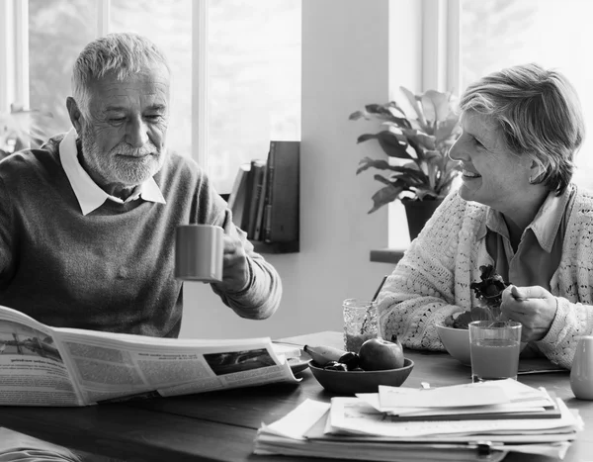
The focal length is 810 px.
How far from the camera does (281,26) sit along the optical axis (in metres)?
3.91

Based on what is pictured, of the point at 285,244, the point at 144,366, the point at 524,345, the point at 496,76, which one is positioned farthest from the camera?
the point at 285,244

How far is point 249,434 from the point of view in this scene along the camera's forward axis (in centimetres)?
116

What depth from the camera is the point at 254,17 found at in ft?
13.2

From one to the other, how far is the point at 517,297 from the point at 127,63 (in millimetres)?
994

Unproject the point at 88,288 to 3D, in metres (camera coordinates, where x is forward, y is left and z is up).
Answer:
(1.88, 0.48, -0.13)

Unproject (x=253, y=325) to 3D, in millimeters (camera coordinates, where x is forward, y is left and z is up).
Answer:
(3895, 206, -454)

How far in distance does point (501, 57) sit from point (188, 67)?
1.71 m

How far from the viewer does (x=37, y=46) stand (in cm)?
517

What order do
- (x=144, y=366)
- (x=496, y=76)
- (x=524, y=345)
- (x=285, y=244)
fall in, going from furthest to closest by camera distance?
(x=285, y=244) → (x=496, y=76) → (x=524, y=345) → (x=144, y=366)

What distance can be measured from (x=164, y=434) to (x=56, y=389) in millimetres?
262

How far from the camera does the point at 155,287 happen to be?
1973mm

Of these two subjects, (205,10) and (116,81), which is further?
(205,10)

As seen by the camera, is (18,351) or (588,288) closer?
(18,351)

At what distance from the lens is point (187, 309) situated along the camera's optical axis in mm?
4176

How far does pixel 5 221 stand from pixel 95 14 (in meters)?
3.22

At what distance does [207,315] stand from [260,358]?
9.26 ft

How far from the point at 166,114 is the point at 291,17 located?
6.95ft

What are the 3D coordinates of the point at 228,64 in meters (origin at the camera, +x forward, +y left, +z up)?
(4.10, 0.34, 0.84)

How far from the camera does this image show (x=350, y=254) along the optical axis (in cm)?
344

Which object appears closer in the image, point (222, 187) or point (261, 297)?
point (261, 297)

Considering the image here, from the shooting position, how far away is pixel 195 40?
13.6ft

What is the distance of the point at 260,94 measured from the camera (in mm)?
4004
